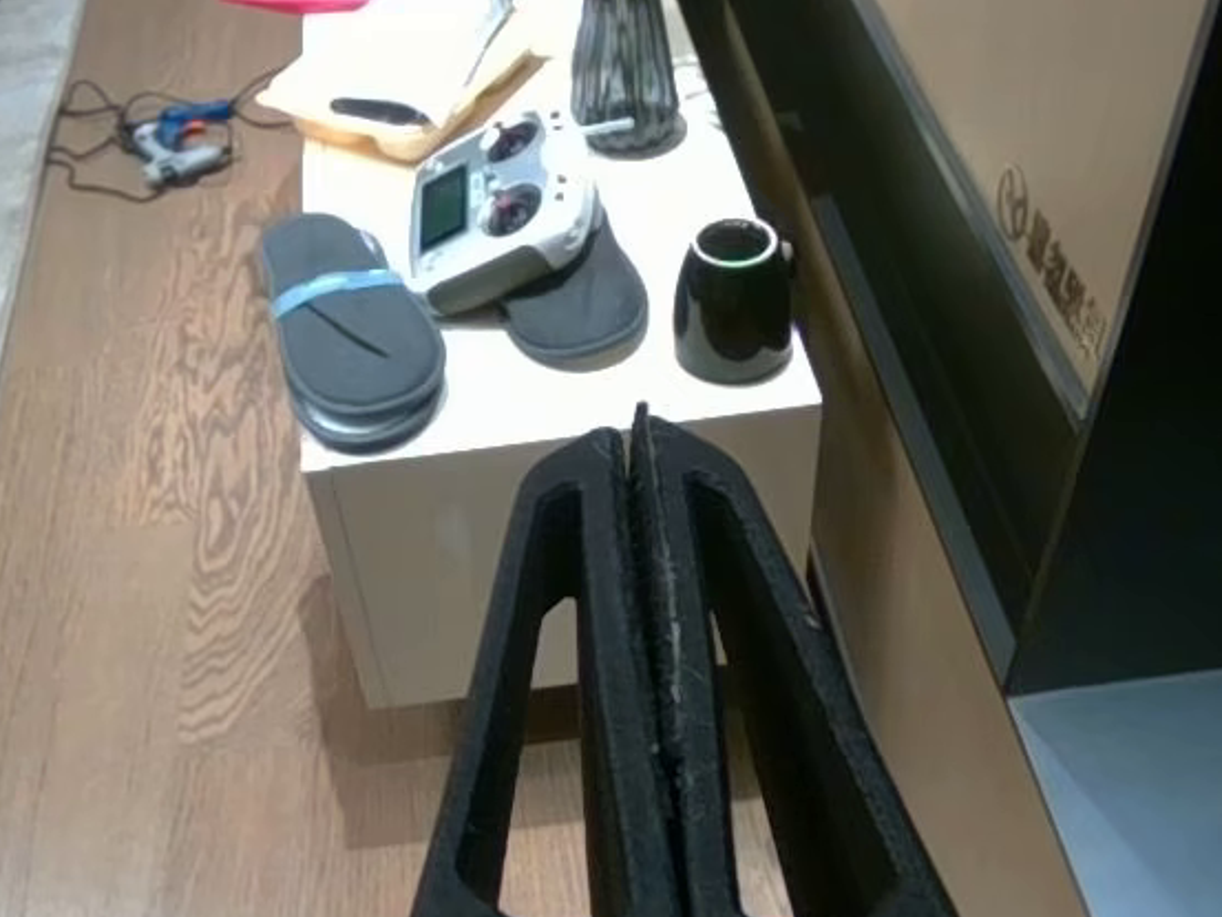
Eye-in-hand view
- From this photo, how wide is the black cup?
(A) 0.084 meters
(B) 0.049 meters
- A
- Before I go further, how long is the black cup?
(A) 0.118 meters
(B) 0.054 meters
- A
